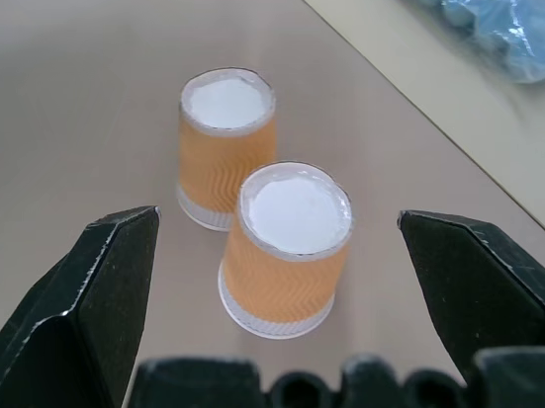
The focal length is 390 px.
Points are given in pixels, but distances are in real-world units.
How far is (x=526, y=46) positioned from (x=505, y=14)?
0.04 m

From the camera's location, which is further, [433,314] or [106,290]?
[433,314]

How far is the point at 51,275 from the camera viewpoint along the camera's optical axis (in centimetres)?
6.3

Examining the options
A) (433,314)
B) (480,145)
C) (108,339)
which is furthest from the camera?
(480,145)

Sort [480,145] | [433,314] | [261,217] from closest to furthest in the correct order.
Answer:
[433,314] → [261,217] → [480,145]

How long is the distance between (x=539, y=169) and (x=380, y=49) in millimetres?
188

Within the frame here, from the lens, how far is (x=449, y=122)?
0.35 metres

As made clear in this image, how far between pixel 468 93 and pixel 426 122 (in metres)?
0.07

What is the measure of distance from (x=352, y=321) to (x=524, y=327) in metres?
0.18

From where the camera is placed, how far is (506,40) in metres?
0.37

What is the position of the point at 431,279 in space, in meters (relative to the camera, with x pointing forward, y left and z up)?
(0.089, -0.036, -0.017)

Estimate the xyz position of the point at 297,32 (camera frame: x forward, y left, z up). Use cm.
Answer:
(41.2, -2.6, 18.3)

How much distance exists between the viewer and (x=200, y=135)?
20.6cm

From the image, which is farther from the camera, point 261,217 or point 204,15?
point 204,15

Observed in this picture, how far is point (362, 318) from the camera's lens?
23.3 centimetres

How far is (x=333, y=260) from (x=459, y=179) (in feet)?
0.59

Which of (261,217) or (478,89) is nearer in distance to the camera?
(261,217)

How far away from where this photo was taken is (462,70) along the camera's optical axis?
0.40 m

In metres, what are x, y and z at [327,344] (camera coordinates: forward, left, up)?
(0.223, -0.031, -0.079)

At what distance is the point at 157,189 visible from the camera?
272 mm

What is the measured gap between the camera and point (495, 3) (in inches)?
15.22

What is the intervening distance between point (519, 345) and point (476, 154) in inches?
11.85

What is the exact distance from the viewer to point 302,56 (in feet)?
1.26
